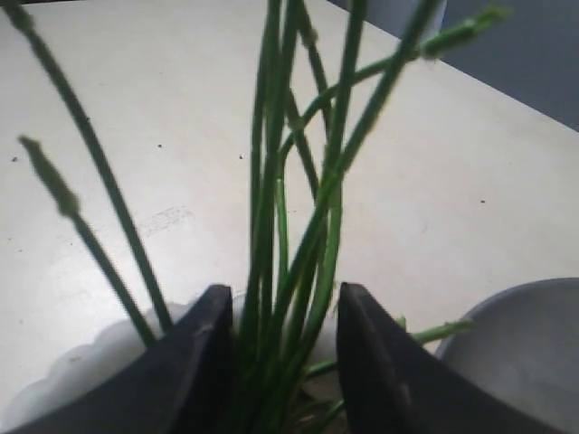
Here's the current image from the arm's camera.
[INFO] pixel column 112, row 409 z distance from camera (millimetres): 64
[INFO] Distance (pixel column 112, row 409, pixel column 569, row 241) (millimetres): 303
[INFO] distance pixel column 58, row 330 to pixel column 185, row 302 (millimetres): 60
